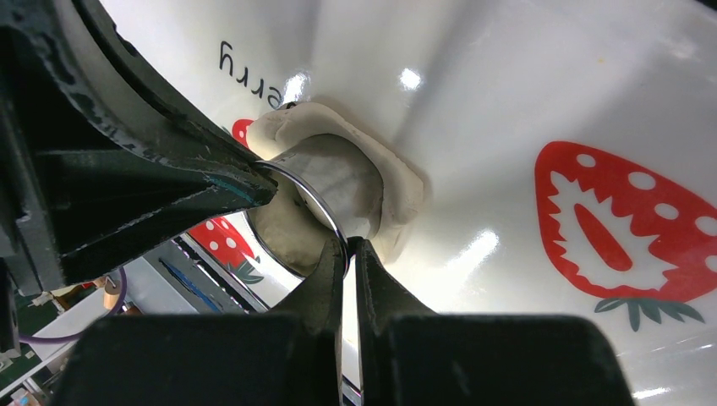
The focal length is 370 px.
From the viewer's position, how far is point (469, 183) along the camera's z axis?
126 mm

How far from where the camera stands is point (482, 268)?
0.144 metres

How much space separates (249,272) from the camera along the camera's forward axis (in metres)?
0.268

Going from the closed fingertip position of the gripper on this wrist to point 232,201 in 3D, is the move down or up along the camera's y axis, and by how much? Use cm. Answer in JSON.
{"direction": "up", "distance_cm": 1.8}

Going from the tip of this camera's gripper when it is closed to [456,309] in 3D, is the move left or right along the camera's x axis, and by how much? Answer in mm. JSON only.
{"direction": "right", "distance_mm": 47}

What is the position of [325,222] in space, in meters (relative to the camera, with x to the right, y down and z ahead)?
(-0.015, 0.008, 0.171)

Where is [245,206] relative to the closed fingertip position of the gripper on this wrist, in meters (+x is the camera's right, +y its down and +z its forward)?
(-0.045, -0.016, 0.002)

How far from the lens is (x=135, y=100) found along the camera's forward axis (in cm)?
8.2

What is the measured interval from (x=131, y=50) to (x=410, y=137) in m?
0.087

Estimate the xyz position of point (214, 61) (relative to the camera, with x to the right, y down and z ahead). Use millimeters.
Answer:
(-67, -67, 171)

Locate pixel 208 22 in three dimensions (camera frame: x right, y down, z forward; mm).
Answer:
(-65, -80, 158)

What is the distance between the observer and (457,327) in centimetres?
3.3

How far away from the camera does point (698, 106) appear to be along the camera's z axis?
0.079m

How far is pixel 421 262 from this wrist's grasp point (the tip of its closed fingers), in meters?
0.034

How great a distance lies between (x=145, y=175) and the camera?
0.106 meters

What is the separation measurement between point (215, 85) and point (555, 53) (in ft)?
0.499

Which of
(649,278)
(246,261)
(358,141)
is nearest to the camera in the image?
(649,278)

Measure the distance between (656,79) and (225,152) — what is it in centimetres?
11.9

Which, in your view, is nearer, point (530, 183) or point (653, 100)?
point (653, 100)

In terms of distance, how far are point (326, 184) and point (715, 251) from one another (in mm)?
114

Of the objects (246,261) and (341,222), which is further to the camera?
(246,261)

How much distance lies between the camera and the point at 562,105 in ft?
0.312

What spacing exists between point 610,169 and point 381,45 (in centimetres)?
7.5

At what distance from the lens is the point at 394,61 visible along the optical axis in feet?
0.384

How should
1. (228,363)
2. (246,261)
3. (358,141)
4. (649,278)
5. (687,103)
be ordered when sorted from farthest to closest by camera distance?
1. (246,261)
2. (358,141)
3. (649,278)
4. (687,103)
5. (228,363)

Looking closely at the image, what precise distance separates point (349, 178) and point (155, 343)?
0.373 ft

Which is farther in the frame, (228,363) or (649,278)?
(649,278)
